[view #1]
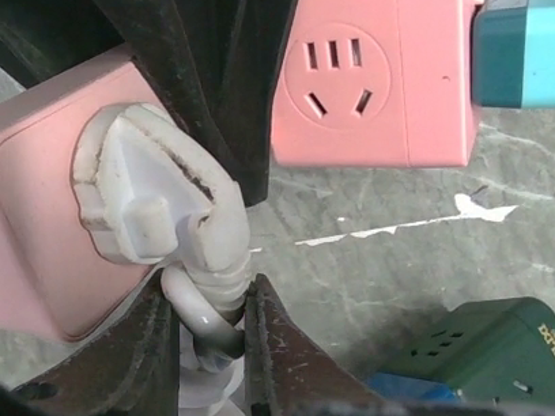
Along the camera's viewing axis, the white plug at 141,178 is eleven centimetres out.
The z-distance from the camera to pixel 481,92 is sixteen centimetres.
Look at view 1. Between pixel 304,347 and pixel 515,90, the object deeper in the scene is pixel 515,90.
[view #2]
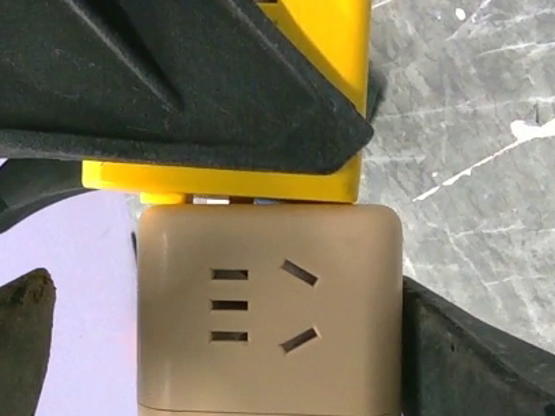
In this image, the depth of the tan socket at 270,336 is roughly twelve centimetres.
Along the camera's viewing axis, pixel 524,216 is thirty-three centimetres out.
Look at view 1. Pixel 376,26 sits sixteen centimetres from the camera.
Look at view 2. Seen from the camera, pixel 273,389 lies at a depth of twelve centimetres.
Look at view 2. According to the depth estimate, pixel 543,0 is thirty-one centimetres from the camera.
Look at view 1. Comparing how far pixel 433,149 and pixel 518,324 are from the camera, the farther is pixel 518,324.
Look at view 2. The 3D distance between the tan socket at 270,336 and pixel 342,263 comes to two centimetres.
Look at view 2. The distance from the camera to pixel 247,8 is eleven centimetres.
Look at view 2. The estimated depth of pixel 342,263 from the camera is twelve centimetres.
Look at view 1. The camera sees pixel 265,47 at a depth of sixteen centimetres.
